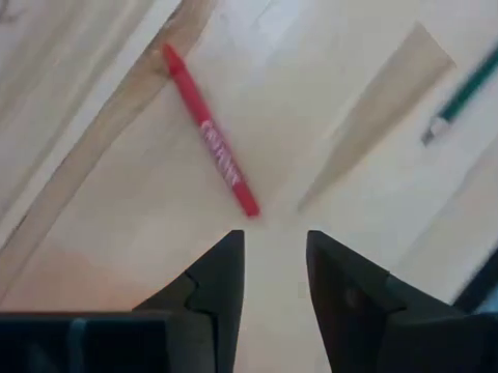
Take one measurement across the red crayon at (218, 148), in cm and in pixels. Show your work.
True span ≈ 9.1 cm
Opposite edges: (167, 46), (252, 216)
Span in the image = √((252 - 167)² + (216 - 46)²) = 190 px
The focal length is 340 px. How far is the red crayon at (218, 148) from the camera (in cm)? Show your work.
Depth = focal length · true span / span in the image = 340 · 9.1 / 190 = 16.3 cm
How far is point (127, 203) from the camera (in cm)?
16.2
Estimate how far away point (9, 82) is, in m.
0.14
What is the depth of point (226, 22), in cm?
15.6
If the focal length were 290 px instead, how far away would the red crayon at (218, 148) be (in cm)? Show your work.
Depth = focal length · true span / span in the image = 290 · 9.1 / 190 = 13.9 cm
